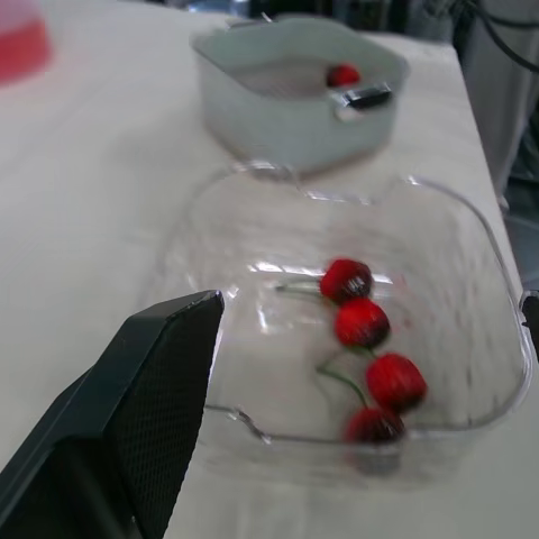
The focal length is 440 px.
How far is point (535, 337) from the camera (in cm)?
9.8
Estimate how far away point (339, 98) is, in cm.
32.6
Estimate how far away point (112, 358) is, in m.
0.07
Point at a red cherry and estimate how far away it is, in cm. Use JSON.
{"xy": [395, 382], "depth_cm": 22.4}
